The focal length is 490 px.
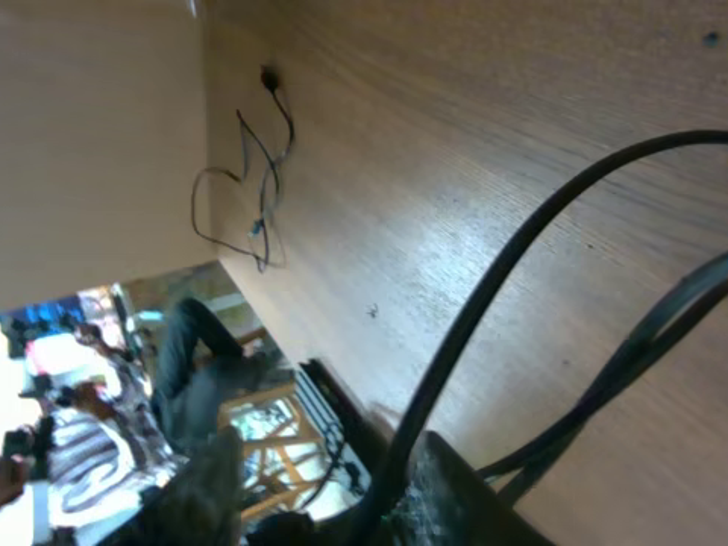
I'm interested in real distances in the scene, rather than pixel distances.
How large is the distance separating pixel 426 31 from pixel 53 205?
0.589m

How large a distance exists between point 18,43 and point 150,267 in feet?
1.180

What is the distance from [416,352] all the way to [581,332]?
15.6 cm

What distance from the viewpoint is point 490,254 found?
1.041ft

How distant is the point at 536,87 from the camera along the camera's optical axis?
0.264m

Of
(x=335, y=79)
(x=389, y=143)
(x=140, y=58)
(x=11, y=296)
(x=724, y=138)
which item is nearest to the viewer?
(x=724, y=138)

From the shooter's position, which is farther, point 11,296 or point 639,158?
point 11,296

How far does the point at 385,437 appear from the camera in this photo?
483 mm

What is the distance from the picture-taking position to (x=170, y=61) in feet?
2.133

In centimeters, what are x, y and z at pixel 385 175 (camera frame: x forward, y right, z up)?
(38.8, 1.7, 7.7)

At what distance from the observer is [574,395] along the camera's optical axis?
0.289 m

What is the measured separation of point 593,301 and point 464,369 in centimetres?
12.2

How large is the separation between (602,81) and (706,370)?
139 millimetres

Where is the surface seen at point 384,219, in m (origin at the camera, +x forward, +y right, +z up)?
(0.403, 0.016, 0.044)

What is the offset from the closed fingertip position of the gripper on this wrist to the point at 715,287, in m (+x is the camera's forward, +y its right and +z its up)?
(0.121, 0.154, 0.029)

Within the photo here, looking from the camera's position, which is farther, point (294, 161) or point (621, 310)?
point (294, 161)

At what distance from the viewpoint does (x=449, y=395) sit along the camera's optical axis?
38.4cm

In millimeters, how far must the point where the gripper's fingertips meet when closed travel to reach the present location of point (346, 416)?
447

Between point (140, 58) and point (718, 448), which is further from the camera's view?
point (140, 58)

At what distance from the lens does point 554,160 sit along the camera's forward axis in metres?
0.265

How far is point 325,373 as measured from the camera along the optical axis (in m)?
0.562

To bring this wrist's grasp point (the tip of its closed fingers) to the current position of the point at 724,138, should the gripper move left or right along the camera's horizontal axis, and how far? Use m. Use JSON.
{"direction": "right", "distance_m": 0.148}

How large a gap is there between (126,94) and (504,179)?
22.12 inches

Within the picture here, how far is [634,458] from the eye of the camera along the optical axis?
0.872 feet

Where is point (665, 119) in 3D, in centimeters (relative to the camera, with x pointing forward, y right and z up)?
(21.7, 12.9, 6.6)

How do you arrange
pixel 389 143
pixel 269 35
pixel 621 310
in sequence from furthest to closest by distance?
pixel 269 35 > pixel 389 143 > pixel 621 310

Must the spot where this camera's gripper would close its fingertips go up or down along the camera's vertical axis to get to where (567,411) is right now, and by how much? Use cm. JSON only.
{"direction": "down", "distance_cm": 4.7}
